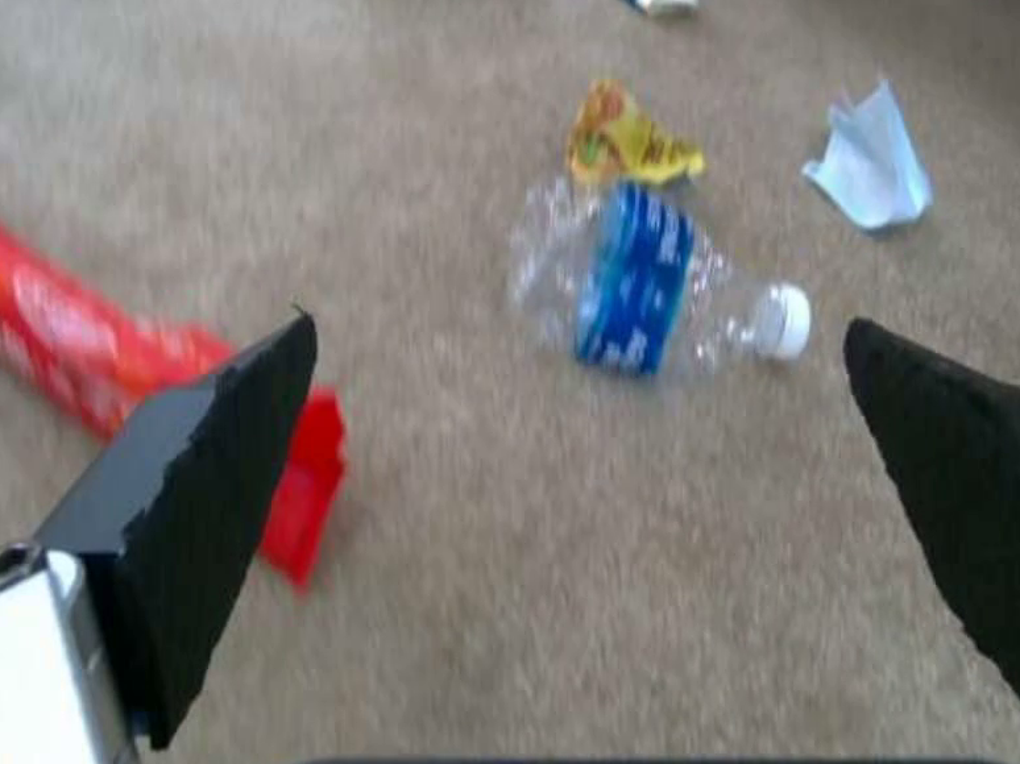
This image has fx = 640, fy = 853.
From this vantage point, how far off is the long red wrapper near (65,324)? -> 23.6 centimeters.
From end to end, how long is the small bottle near (651,285)? -> 16.2 centimeters.
What's the straight distance from the small bottle near (651,285) over to the long red wrapper near (65,324)? -> 24.8 centimeters.
